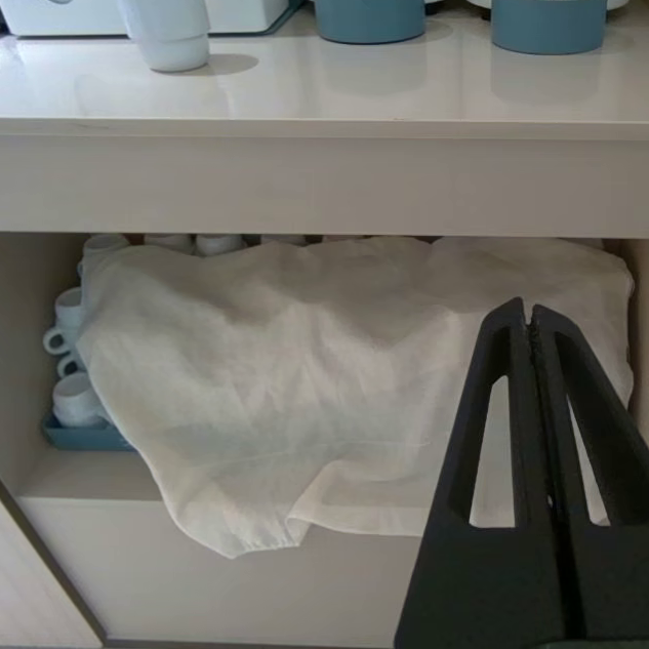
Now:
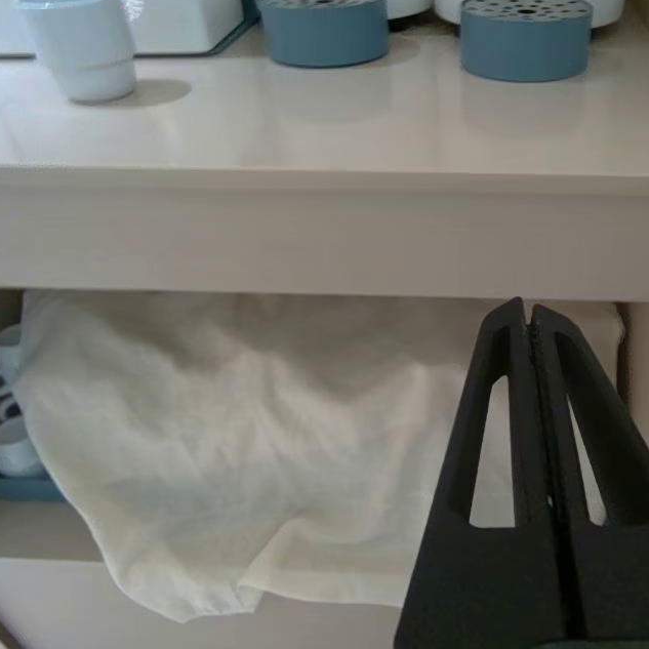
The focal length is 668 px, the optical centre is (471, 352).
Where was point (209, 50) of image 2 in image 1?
[265, 30]
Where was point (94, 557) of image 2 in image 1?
[153, 496]
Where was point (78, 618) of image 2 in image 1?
[132, 559]
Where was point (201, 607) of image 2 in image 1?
[250, 543]
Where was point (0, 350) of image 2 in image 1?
[61, 310]
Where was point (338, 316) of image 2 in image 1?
[374, 275]
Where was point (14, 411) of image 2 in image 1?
[72, 368]
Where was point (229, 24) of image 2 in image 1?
[279, 8]
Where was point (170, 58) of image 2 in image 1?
[234, 37]
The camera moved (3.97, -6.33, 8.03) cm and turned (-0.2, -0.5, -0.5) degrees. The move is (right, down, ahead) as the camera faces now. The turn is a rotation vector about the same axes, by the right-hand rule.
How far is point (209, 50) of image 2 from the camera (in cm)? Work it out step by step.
Match in image 1: (265, 30)
Lens distortion: small
Corrected for the turn = (265, 30) rotated by (0.2, 0.5, 0.5) degrees = (274, 26)
Shift in x = 274 - 209 = 65 px
Pixels from centre = 274 - 471 = -197 px
Depth = (focal length * move right - pixels from centre * move ahead) / shift = (668 * 3.97 - (-197) * 8.03) / 65 = (2651.96 - (-1581.91)) / 65 = 4233.87 / 65 = 65.1 cm
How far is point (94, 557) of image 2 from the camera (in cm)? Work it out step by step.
Match in image 1: (153, 496)
Lens distortion: small
Corrected for the turn = (153, 496) rotated by (0.2, 0.5, 0.5) degrees = (159, 490)
Shift in y = 490 - 557 = -67 px
Pixels from centre = 490 - 352 = 138 px
Depth = (focal length * move down - pixels from centre * move ahead) / shift = (668 * (-6.33) - 138 * 8.03) / (-67) = (-4228.44 - 1108.14) / (-67) = -5336.58 / (-67) = 79.7 cm
